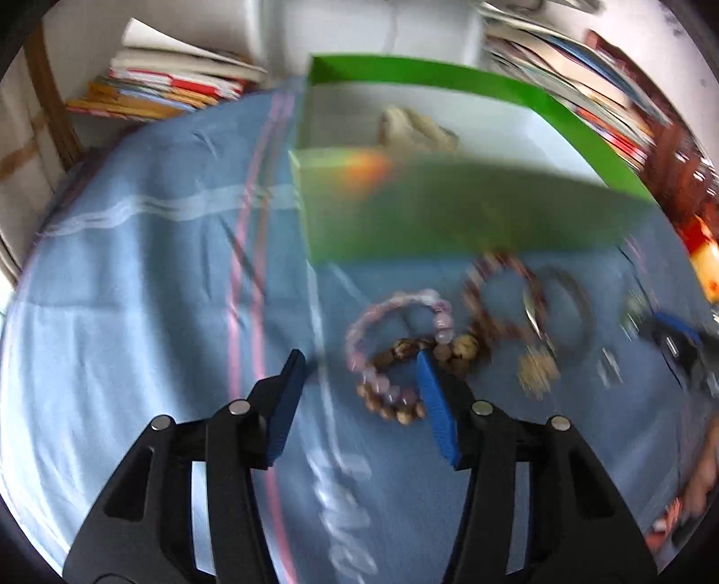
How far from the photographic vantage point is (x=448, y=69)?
0.21 m

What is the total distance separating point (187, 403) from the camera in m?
0.11

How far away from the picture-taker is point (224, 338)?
0.435 feet

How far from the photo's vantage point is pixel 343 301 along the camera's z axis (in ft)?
0.48

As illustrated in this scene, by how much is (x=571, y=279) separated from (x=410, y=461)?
0.555ft

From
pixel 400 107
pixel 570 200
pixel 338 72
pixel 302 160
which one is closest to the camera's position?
pixel 302 160

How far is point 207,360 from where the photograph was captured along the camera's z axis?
12.5 cm

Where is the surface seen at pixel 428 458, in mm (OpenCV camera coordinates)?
(32, 80, 107)

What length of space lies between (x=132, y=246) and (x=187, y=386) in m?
0.12

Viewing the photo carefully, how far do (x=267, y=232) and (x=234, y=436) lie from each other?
134 mm

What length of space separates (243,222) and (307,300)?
7.7cm

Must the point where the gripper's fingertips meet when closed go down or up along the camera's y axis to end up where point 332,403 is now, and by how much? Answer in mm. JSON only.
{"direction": "down", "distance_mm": 20}

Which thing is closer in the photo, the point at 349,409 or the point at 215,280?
the point at 349,409

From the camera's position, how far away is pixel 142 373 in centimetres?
11.7

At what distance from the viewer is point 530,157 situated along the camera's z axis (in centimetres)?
24.2

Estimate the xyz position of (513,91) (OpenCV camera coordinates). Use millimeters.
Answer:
(181, -227, 225)

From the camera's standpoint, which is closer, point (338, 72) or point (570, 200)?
point (570, 200)

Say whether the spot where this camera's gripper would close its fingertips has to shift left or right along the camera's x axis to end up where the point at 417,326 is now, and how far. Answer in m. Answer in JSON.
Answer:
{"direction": "right", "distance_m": 0.031}

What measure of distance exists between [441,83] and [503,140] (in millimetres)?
95

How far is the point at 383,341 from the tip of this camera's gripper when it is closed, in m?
0.02

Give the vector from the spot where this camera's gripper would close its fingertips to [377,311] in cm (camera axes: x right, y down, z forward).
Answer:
(1.0, -2.1, 1.5)

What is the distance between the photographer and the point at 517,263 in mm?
162

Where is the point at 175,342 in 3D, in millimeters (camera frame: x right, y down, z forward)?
(-102, 32, 127)

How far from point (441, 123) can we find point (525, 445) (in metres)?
0.30

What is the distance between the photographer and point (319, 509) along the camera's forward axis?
0.304 feet

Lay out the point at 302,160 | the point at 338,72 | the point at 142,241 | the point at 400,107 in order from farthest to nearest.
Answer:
the point at 400,107, the point at 338,72, the point at 142,241, the point at 302,160

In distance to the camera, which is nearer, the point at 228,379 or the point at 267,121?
the point at 228,379
